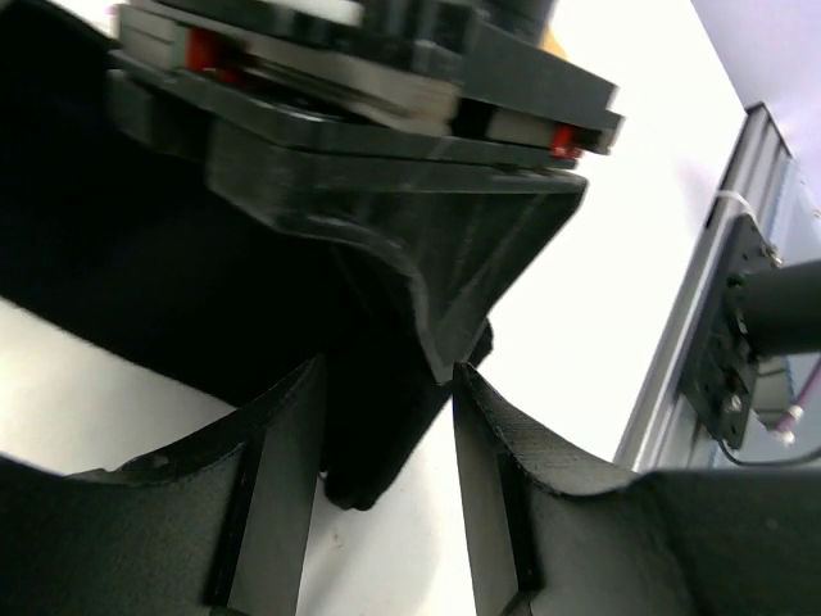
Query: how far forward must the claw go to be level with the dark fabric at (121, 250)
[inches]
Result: About 0.9 in, forward only.
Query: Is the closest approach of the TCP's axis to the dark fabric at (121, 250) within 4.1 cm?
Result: no
